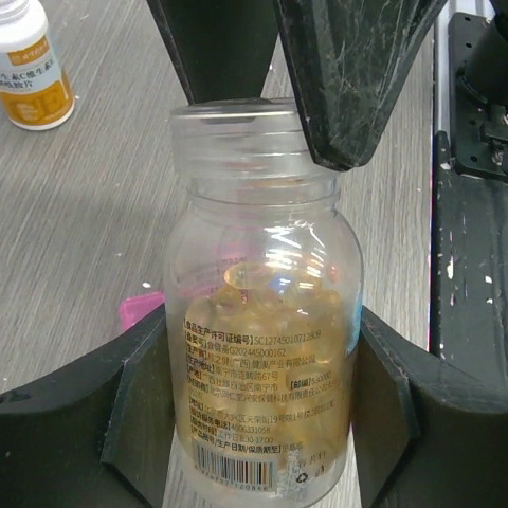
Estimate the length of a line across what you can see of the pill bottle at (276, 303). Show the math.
Physical span ≈ 4.4 cm
Opposite edges: (166, 303), (360, 303)
Span in pixels = 360 - 166 = 194 px
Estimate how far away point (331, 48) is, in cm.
7.7
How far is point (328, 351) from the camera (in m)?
0.102
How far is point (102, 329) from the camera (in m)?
0.281
